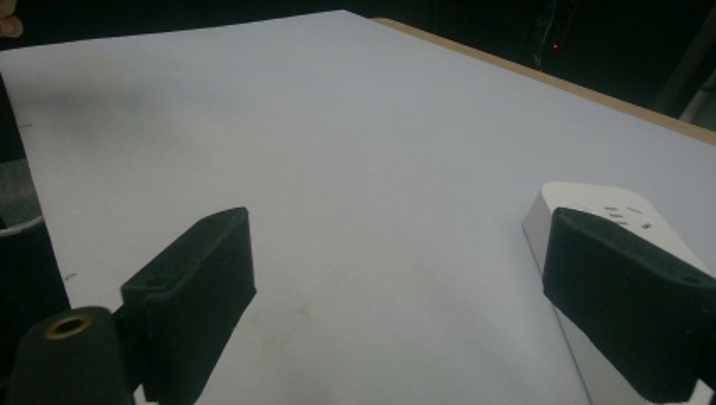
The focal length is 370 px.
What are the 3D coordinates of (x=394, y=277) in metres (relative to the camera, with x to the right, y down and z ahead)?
(0.020, 0.042, 0.204)

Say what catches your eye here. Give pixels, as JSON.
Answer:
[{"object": "power strip", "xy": [593, 206]}]

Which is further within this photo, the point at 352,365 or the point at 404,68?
the point at 404,68

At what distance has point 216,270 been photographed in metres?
0.07

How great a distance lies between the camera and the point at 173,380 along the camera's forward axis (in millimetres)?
61

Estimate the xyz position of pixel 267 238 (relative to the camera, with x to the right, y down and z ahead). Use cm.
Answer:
(-5.4, 2.2, 22.0)

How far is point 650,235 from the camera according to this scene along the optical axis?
0.641 feet

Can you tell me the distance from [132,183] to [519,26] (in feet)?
6.25

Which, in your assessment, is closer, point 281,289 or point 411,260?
point 281,289

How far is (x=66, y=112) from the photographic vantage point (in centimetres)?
32.0

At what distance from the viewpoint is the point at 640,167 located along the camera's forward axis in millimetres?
317

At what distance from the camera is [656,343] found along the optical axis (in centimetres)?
6.6

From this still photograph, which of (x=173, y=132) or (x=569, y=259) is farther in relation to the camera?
(x=173, y=132)

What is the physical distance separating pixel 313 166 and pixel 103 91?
24.0cm

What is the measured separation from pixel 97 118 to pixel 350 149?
221 millimetres

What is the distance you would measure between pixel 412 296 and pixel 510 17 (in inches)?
73.98

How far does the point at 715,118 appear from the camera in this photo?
1.24m

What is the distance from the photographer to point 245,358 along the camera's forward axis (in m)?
0.16
